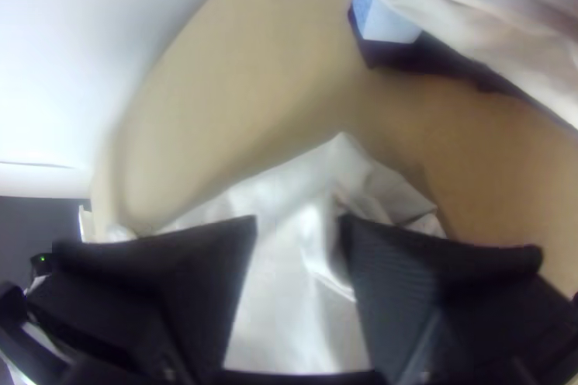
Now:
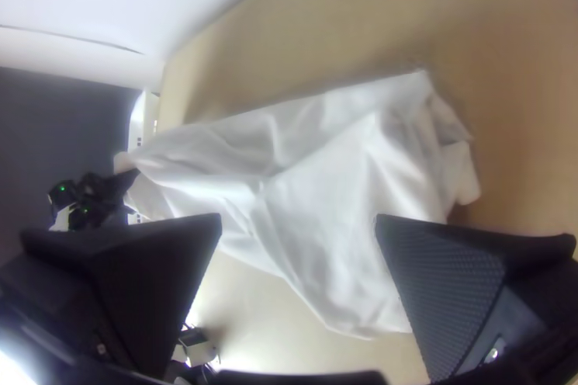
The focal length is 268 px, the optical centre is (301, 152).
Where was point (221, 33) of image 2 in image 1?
[109, 156]
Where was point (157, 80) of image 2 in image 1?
[96, 187]
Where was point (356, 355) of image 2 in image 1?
out of view
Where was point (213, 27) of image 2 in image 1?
[105, 149]
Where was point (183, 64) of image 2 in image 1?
[96, 183]
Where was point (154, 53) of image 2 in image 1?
[84, 166]
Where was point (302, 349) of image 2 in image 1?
out of view
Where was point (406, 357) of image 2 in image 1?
out of view
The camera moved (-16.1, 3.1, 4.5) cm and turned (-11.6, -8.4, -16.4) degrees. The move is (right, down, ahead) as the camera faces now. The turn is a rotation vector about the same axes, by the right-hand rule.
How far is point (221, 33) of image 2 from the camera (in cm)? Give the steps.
Match in image 1: (109, 156)
Lens distortion: too large to triangulate
Estimated depth ~ 45.6 cm
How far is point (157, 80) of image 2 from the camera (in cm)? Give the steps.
Match in image 1: (96, 187)
Lens distortion: too large to triangulate
Estimated depth ~ 129.1 cm
